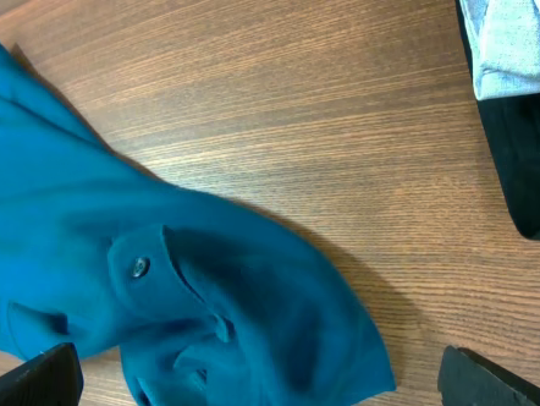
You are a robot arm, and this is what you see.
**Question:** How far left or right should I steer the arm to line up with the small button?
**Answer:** Left by 2.6 in

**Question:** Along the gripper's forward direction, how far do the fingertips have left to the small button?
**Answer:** 4.0 in

